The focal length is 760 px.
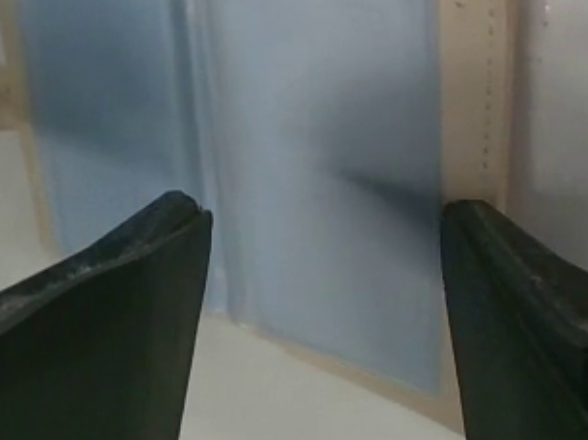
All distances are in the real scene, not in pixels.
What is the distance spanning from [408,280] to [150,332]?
0.268ft

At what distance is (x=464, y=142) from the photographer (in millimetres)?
152

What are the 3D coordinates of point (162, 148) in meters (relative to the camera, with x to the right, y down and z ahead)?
(-0.035, -0.020, 0.207)

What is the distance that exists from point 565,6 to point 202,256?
0.080 meters

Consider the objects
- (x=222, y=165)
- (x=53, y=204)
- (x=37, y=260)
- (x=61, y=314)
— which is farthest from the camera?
(x=37, y=260)

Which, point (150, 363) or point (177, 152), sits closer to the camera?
point (150, 363)

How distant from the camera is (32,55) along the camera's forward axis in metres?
0.227

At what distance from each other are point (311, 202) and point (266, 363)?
0.191 feet

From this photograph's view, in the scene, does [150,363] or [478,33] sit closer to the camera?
[150,363]

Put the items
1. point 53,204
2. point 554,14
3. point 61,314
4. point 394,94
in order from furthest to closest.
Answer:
point 53,204 > point 394,94 > point 554,14 > point 61,314

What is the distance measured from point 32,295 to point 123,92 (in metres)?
0.122

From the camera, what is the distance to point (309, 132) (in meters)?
0.175

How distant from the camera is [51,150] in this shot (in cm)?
23.9

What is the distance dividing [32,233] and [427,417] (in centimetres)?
15.1

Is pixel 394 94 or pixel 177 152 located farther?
pixel 177 152

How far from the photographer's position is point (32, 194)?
0.257 metres

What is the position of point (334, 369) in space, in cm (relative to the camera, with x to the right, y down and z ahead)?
(1.1, 3.8, 20.3)

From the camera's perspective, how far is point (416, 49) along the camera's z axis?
0.494 ft

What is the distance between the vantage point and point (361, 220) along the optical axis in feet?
0.576

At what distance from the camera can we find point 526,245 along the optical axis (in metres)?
0.111

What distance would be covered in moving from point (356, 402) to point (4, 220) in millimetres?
146

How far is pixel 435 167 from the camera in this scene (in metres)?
0.159

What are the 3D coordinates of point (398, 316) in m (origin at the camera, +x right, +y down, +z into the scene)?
(0.025, 0.022, 0.181)
